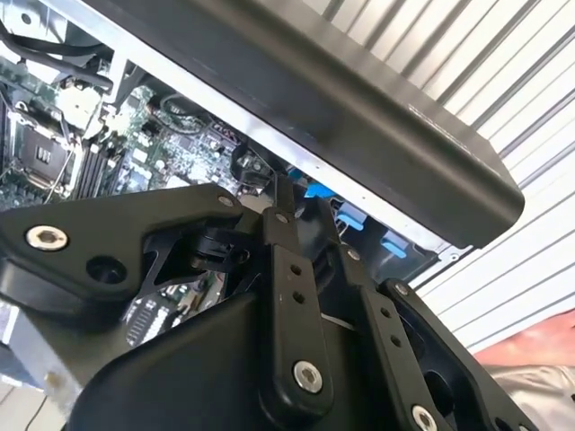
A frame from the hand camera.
**Which object lies further away from the lens, point (401, 394) or point (427, 274)?**
Point (427, 274)

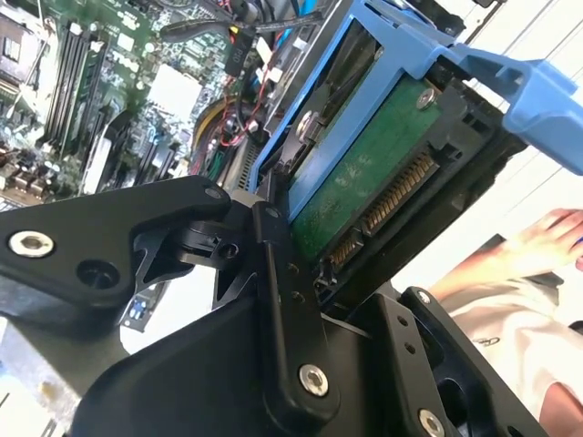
**Which object lies further away from the lens, point (276, 245) or point (383, 35)?**
Point (383, 35)

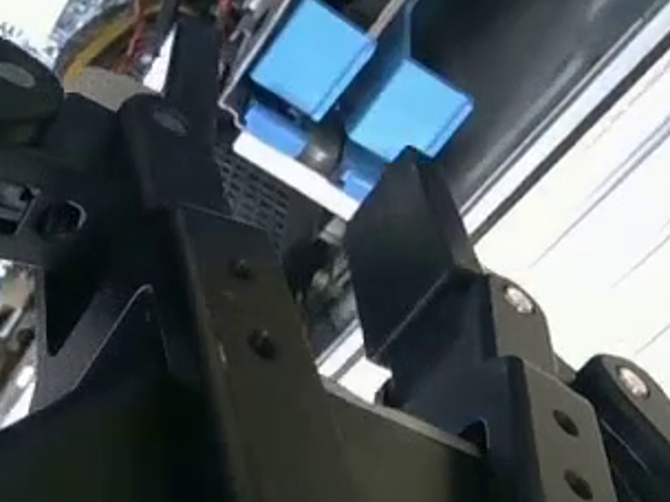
**Which object lies further away from the lens, point (303, 3) or point (164, 150)?**
Point (303, 3)

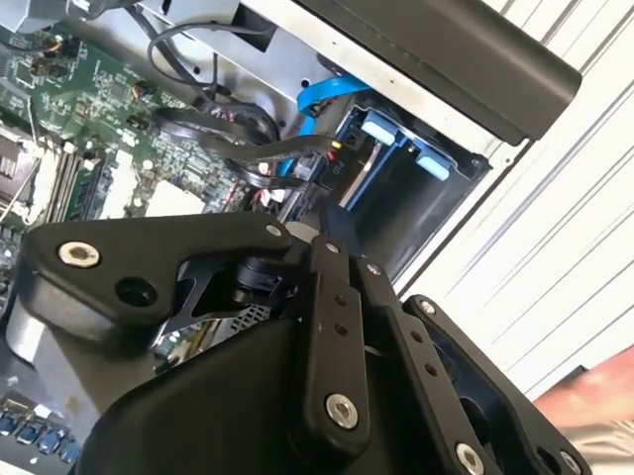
**Which object lies further away from the lens, point (596, 221) or point (15, 329)?**
Point (596, 221)

